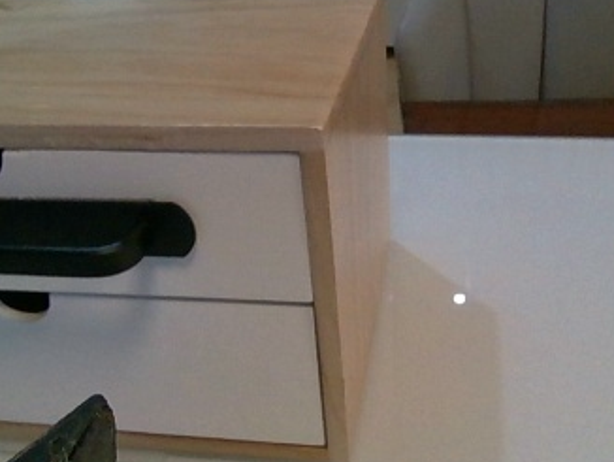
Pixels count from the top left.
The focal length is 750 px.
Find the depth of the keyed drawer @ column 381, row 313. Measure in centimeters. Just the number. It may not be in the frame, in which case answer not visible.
not visible
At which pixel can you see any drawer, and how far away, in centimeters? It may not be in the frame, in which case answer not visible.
column 251, row 200, 33.9 cm
